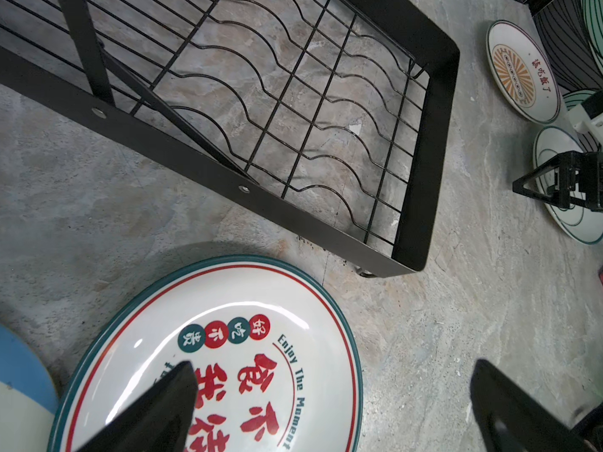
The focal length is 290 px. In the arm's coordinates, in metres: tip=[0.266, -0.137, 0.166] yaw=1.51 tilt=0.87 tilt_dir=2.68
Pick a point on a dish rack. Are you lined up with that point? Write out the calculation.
Dish rack: at (258, 65)
Where the gripper would land if it went straight down: (249, 337)
Offset right in the picture ~ -0.011 m, after correcting for the viewing angle (in raw pixels, the point is right of the landing spot)
Offset up in the picture ~ 0.236 m
Picture right, in the arm's axes = (cos(yaw), sin(yaw)) = (cos(1.51), sin(1.51)) = (0.061, 0.998)
Picture up, in the arm's axes = (-sin(yaw), cos(yaw)) = (-0.998, 0.061)
Move = offset right * picture right + offset up * picture up = -0.011 * (0.061, 0.998) + 0.236 * (-0.998, 0.061) = (-0.236, 0.003) m
New position = tip + move = (0.266, -0.137) + (-0.236, 0.003) = (0.030, -0.134) m
Distance to move = sqrt((-0.236)**2 + 0.003**2) = 0.236 m
Lined up (within 0.02 m)? 0.236 >= 0.02, so no
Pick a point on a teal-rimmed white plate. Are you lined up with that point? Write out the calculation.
Teal-rimmed white plate: at (242, 315)
Where the gripper would land if it went straight down: (249, 337)
Offset right in the picture ~ -0.007 m
Offset up in the picture ~ 0.015 m
Picture right, in the arm's axes = (cos(yaw), sin(yaw)) = (cos(1.51), sin(1.51)) = (0.061, 0.998)
Picture up, in the arm's axes = (-sin(yaw), cos(yaw)) = (-0.998, 0.061)
Move = offset right * picture right + offset up * picture up = -0.007 * (0.061, 0.998) + 0.015 * (-0.998, 0.061) = (-0.015, -0.006) m
New position = tip + move = (0.266, -0.137) + (-0.015, -0.006) = (0.251, -0.143) m
Distance to move = sqrt((-0.015)**2 + (-0.006)**2) = 0.016 m
Lined up (within 0.02 m)? 0.016 < 0.02, so yes
